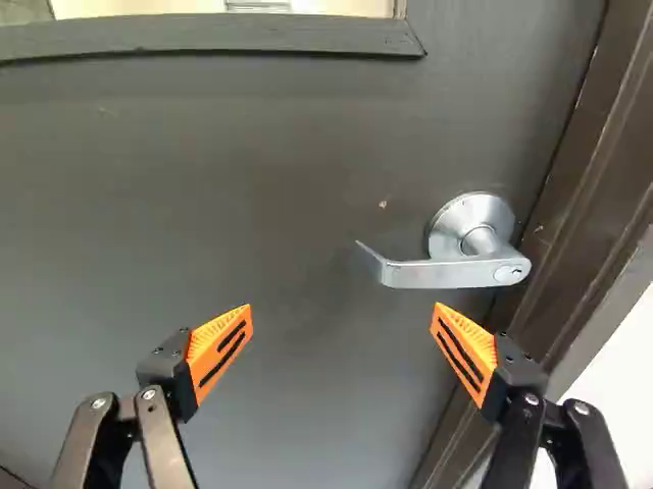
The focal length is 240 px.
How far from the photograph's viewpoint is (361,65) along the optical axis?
180mm

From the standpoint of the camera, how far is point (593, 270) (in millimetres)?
200

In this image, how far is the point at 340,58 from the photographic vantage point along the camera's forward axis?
0.581ft

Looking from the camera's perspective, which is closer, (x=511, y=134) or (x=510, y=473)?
(x=510, y=473)

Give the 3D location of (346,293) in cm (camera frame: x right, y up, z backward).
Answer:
(1.3, -4.5, -28.2)

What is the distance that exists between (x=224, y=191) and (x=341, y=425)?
1.383ft

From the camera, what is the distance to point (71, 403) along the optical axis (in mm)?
356

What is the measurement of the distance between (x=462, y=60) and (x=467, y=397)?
1.372ft

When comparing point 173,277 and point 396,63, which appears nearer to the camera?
point 396,63

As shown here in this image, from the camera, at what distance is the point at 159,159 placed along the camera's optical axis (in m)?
0.20

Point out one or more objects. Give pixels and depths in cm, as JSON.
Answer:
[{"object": "closed door", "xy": [305, 183], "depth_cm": 21.9}, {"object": "lever handle", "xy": [440, 272], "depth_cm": 19.2}]

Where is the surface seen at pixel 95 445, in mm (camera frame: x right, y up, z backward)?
(-86, -69, -84)

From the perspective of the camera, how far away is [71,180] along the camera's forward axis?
0.20 meters

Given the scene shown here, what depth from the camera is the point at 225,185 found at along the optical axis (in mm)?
216

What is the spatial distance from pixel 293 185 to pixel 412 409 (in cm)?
41.4

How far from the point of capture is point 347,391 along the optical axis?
0.37 metres

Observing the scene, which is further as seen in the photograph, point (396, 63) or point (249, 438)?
point (249, 438)

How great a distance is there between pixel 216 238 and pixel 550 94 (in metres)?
0.32
